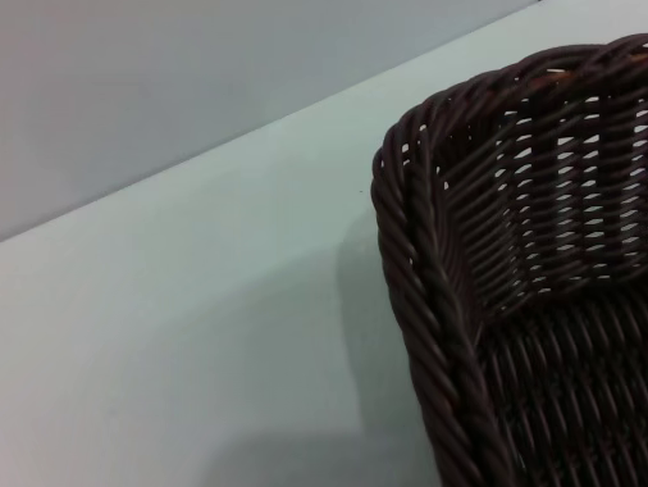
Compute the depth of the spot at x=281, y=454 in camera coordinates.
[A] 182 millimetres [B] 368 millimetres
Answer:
B
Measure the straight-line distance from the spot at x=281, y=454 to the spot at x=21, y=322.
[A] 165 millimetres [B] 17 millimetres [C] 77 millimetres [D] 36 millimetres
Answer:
A
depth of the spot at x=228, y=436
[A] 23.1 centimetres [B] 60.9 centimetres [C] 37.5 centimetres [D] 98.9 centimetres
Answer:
C
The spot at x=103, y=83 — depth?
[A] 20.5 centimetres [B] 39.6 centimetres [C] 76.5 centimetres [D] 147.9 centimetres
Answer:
B
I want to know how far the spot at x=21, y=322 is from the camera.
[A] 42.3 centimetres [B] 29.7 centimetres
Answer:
A
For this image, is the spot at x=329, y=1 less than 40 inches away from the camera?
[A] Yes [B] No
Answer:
A
